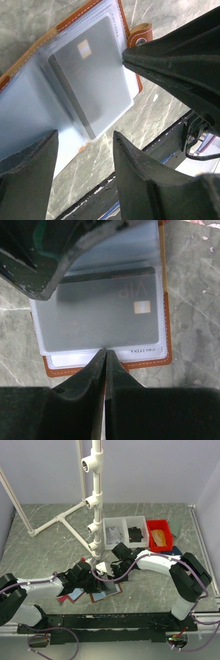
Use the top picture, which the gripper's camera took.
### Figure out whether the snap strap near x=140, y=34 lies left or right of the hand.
Right

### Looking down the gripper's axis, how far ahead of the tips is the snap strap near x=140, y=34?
Around 2.7in

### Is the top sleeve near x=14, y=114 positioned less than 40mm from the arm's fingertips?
No

